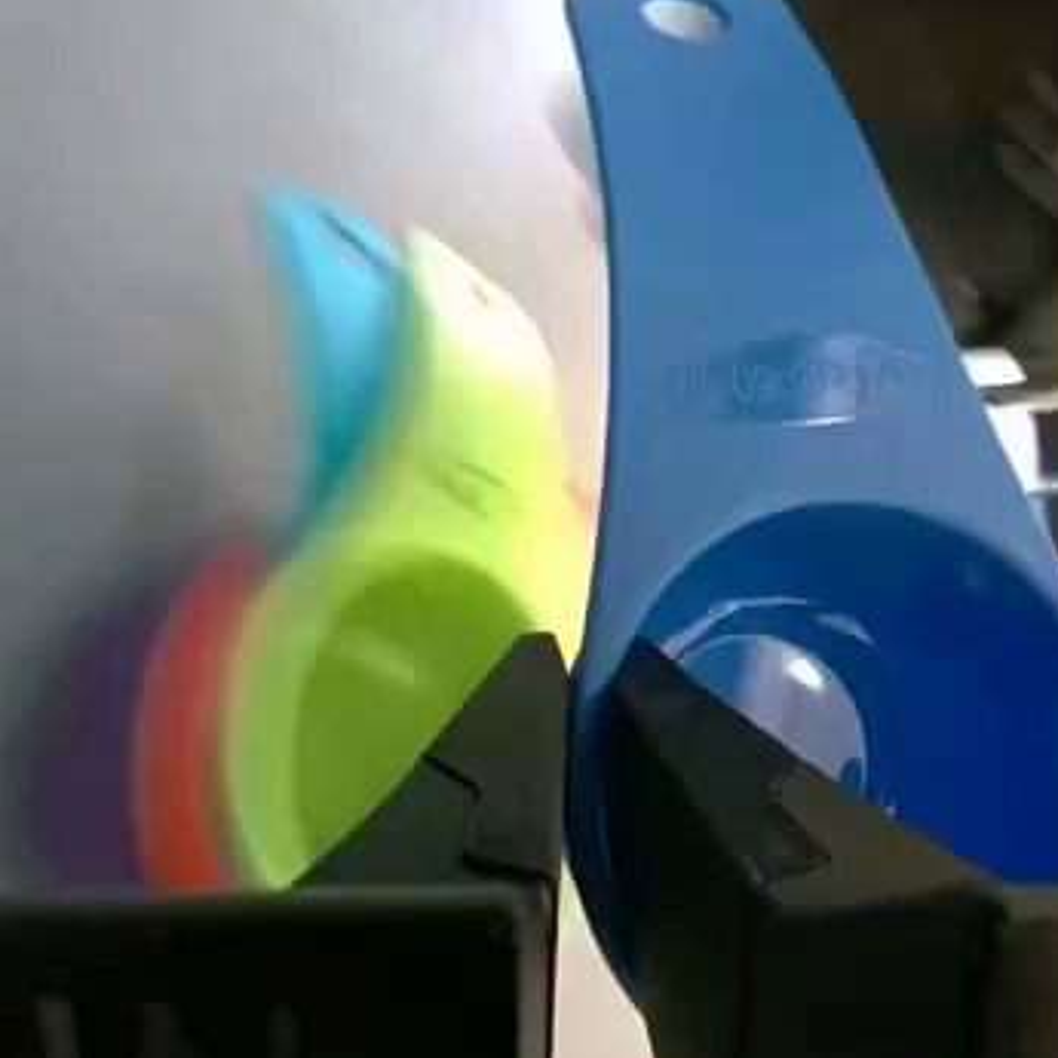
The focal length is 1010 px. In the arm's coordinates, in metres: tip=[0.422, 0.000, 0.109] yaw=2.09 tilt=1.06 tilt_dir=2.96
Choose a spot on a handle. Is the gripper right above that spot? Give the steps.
Handle: pixel (682, 96)
Going straight down, the gripper lands at: (279, 748)
Error right in the picture: about 0.007 m
Error up in the picture: about 0.080 m
Picture right, in the arm's axes = (cos(yaw), sin(yaw)) = (cos(2.09), sin(2.09)) = (-0.496, 0.868)
Picture up, in the arm's axes = (-sin(yaw), cos(yaw)) = (-0.868, -0.496)
Move = error right * picture right + error up * picture up = 0.007 * (-0.496, 0.868) + 0.080 * (-0.868, -0.496) = (-0.073, -0.034) m
Goal = tip + move = (0.422, 0.000) + (-0.073, -0.034) = (0.349, -0.034) m
Length of the move = sqrt((-0.073)^2 + (-0.034)^2) = 0.081 m
Lined up (within 0.02 m)? 0.081 >= 0.02, so no
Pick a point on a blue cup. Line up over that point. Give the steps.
Blue cup: pixel (851, 648)
Going straight down, the gripper lands at: (279, 748)
Error right in the picture: about 0.026 m
Error up in the picture: about 0.008 m
Picture right, in the arm's axes = (cos(yaw), sin(yaw)) = (cos(2.09), sin(2.09)) = (-0.496, 0.868)
Picture up, in the arm's axes = (-sin(yaw), cos(yaw)) = (-0.868, -0.496)
Move = error right * picture right + error up * picture up = 0.026 * (-0.496, 0.868) + 0.008 * (-0.868, -0.496) = (-0.020, 0.019) m
Goal = tip + move = (0.422, 0.000) + (-0.020, 0.019) = (0.402, 0.019) m
Length of the move = sqrt((-0.020)^2 + 0.019^2) = 0.028 m
Already lined up (within 0.02 m)? 0.028 >= 0.02, so no
